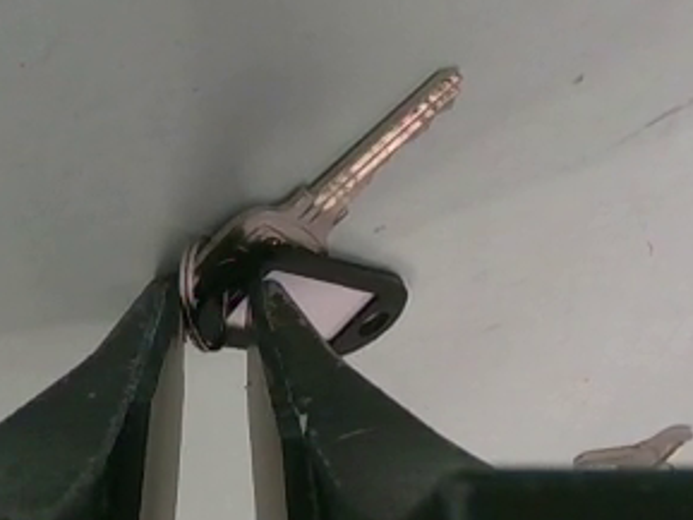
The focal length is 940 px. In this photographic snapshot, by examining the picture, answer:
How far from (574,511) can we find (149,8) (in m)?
0.09

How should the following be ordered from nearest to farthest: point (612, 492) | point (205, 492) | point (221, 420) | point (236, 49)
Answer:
point (612, 492), point (236, 49), point (221, 420), point (205, 492)

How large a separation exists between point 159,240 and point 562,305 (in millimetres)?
115

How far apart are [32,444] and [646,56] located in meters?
0.13

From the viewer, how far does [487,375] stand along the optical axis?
234 millimetres

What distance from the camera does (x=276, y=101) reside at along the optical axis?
0.431 feet

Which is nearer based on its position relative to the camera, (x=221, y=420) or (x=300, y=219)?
(x=300, y=219)

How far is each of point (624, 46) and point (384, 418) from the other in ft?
0.32

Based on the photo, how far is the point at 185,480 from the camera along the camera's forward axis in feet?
0.67

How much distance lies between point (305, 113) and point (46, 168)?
3.8 centimetres

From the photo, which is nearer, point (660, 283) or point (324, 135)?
point (324, 135)

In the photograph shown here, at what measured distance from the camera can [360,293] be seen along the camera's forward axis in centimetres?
17.2

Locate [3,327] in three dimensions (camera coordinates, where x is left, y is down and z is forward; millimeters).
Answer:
(53, 10, 140)

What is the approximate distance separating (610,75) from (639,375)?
14.3 centimetres

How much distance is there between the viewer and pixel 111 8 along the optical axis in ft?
0.35

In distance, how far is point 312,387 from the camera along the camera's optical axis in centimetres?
9.7

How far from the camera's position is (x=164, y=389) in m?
0.11

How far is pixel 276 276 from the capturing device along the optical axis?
157mm

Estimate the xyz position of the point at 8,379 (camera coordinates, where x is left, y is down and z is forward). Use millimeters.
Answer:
(56, 20, 150)

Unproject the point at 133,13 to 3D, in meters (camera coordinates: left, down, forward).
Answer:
(0.026, -0.030, 0.109)

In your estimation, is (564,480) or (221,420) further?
(221,420)

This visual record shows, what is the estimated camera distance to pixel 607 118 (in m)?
0.17

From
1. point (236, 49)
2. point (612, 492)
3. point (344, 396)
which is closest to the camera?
point (612, 492)
